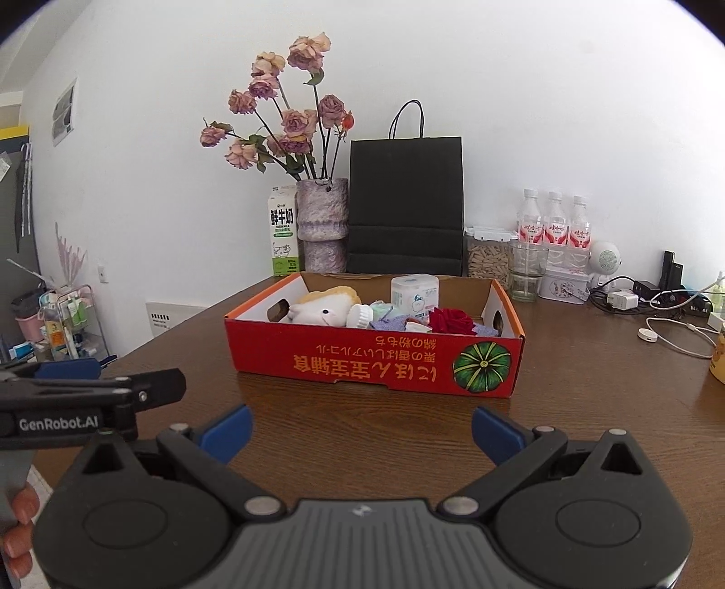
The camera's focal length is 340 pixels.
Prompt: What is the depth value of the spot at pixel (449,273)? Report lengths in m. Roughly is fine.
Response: approx. 0.70 m

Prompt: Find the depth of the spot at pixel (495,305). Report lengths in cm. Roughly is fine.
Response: approx. 45 cm

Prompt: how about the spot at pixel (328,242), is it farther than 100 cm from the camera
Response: no

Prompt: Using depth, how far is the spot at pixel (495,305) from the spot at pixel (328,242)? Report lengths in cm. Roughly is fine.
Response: approx. 45 cm

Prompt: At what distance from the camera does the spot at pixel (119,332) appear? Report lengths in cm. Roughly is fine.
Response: approx. 139 cm

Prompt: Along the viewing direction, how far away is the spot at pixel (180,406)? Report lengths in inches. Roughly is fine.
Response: approx. 13 in

